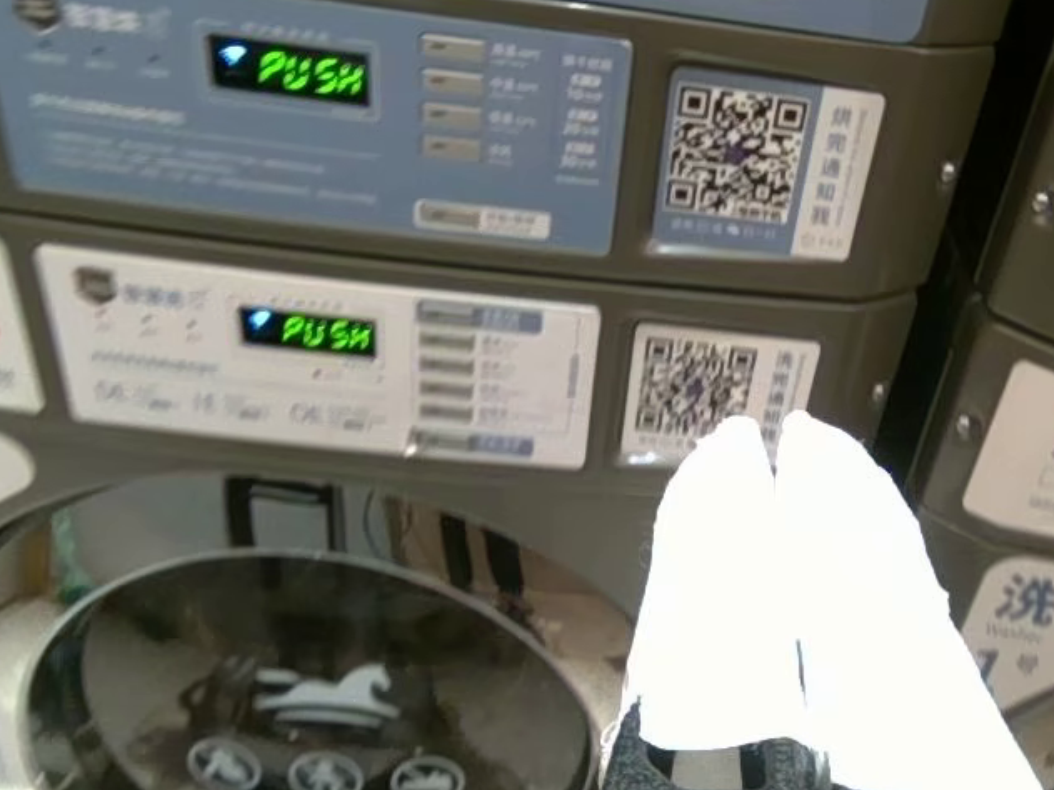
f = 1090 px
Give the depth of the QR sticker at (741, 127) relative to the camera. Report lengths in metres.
0.508 metres
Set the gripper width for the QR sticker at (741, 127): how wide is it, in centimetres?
6.2 centimetres
